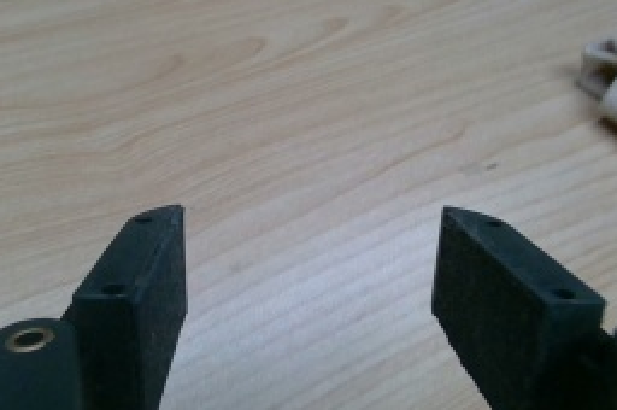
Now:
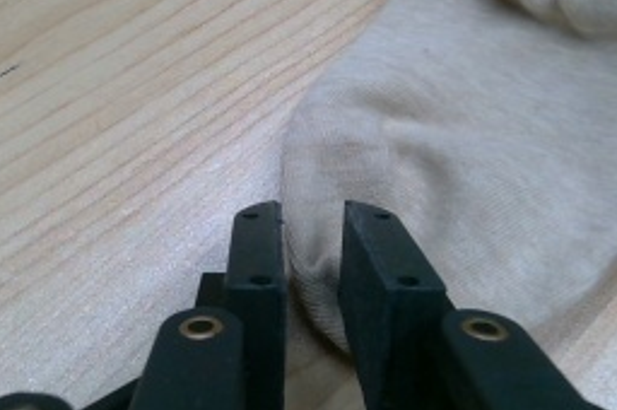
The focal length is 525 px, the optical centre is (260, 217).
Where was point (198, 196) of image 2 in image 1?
out of view
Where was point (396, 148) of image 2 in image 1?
out of view
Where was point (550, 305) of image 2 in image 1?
out of view
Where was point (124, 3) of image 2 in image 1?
[557, 143]
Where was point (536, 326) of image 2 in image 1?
out of view
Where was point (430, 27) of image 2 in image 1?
out of view
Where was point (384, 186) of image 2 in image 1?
out of view
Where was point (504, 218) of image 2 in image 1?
out of view
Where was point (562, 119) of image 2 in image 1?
out of view
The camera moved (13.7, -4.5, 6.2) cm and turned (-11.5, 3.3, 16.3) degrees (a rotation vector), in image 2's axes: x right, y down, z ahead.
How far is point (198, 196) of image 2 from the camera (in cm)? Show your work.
Same point in image 1: out of view, so can't triangulate
Estimated depth ~ 12.6 cm
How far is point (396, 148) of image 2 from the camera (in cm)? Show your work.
Same point in image 1: out of view, so can't triangulate
Estimated depth ~ 11.3 cm
